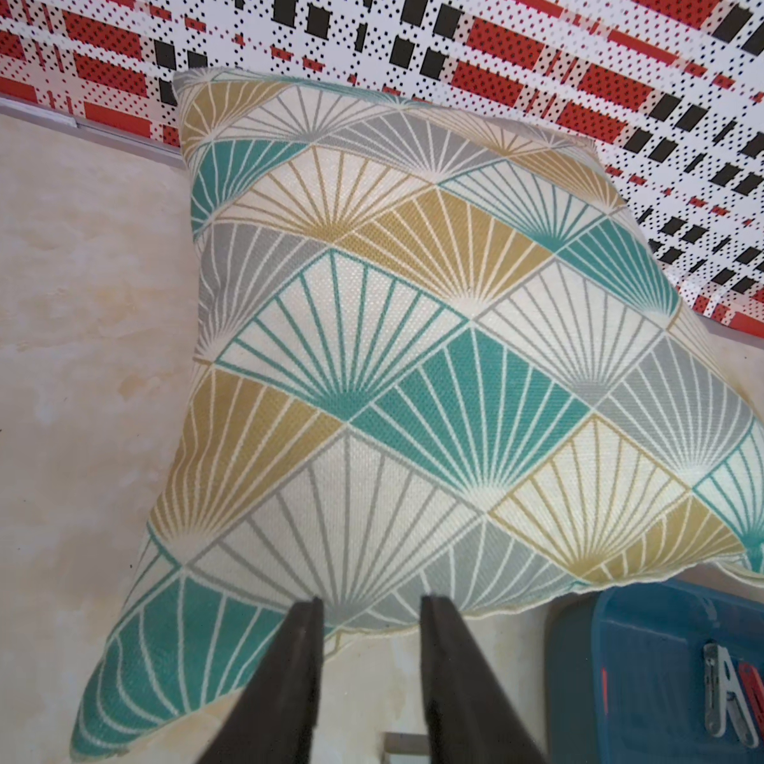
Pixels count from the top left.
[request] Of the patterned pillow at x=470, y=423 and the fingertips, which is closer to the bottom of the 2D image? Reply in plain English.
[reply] The fingertips are closer to the bottom edge than the patterned pillow at x=470, y=423.
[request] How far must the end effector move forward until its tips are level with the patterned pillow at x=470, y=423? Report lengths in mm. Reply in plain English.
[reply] The patterned pillow at x=470, y=423 lies ahead of the gripper tips, along the gripper axis, by 99 mm.
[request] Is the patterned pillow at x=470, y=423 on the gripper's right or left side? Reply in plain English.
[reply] In the photo, the patterned pillow at x=470, y=423 is found to the right of the gripper.
